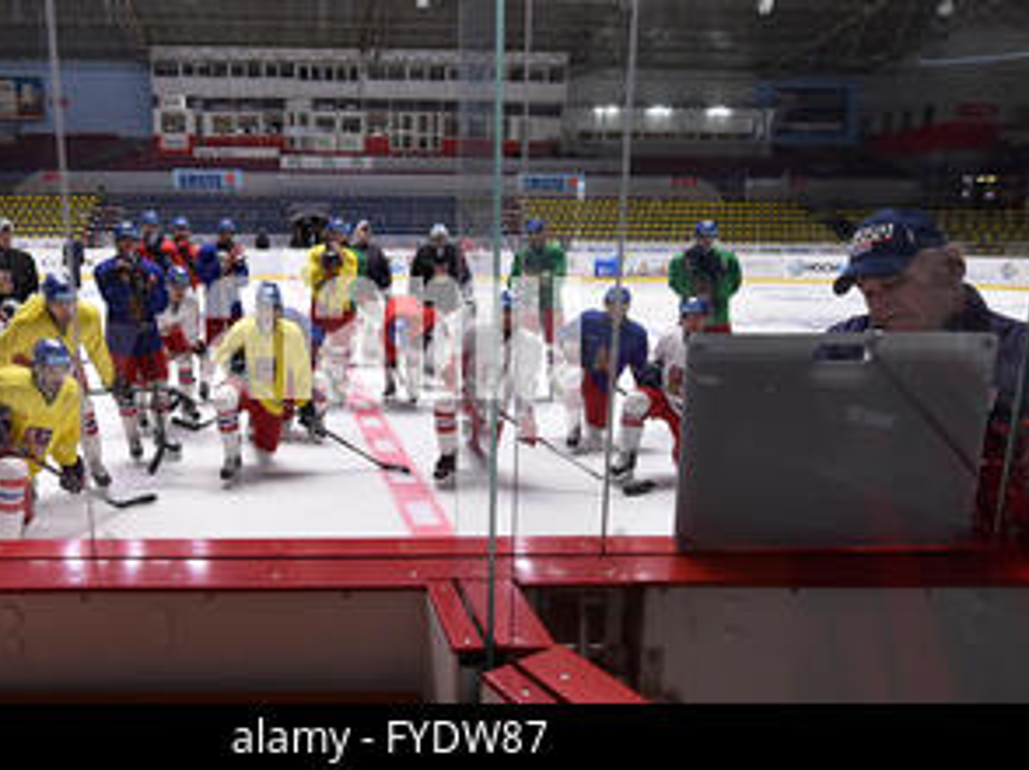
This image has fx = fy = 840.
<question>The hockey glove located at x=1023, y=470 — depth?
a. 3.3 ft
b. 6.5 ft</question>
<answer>b</answer>
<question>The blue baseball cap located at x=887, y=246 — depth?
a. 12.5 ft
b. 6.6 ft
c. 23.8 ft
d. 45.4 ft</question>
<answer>b</answer>
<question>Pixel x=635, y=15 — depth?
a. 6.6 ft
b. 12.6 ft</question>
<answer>a</answer>
